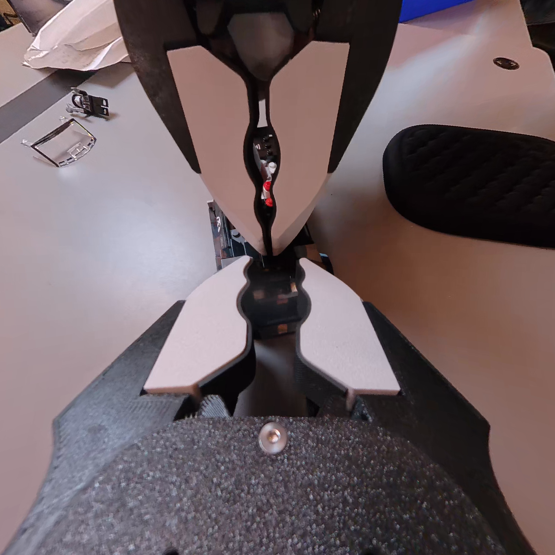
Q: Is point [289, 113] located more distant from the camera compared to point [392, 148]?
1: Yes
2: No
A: 2
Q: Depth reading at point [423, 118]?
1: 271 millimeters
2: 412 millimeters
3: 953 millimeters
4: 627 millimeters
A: 1
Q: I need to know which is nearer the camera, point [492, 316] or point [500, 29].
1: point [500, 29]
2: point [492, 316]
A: 2
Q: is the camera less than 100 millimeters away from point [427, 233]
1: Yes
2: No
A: 2
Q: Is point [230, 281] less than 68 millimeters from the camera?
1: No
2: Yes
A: 1
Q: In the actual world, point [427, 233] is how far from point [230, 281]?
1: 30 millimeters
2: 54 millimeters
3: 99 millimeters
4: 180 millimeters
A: 4
